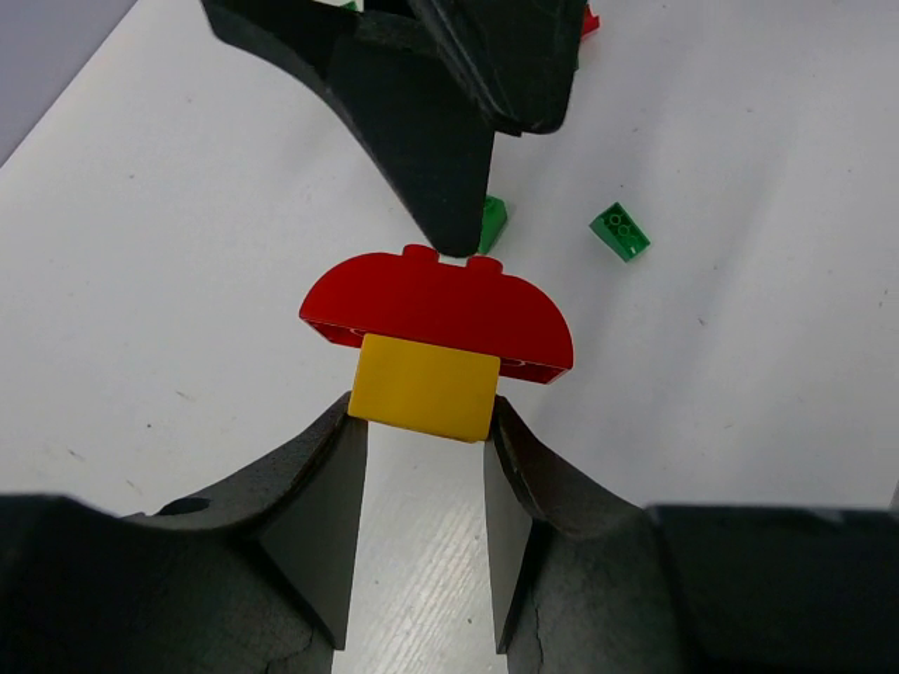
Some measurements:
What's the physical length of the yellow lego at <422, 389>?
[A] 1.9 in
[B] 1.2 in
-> [B] 1.2 in
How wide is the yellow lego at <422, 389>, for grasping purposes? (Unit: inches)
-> 0.7 in
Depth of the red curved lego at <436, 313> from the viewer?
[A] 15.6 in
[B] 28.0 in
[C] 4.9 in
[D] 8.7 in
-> [C] 4.9 in
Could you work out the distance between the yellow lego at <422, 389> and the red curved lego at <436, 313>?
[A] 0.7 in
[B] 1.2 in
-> [A] 0.7 in
